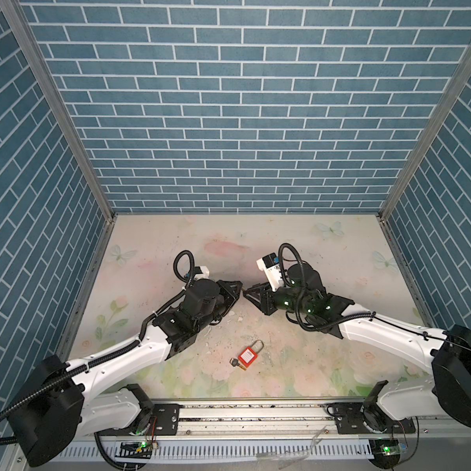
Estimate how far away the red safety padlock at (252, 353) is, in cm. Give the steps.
Physical size ≈ 9.4 cm
Endpoints: (240, 364), (263, 342)
Apparent size = √((263 - 240)² + (364 - 342)²) = 32 px
Focal length ≈ 290 px
Distance from the camera = focal length × physical size / apparent size = 290 × 9.4 / 32 = 85.2 cm
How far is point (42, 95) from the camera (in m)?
0.851
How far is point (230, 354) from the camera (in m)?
0.866
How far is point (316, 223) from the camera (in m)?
1.222
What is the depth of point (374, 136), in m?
0.995
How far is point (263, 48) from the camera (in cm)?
78.9
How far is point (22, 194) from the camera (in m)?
0.764
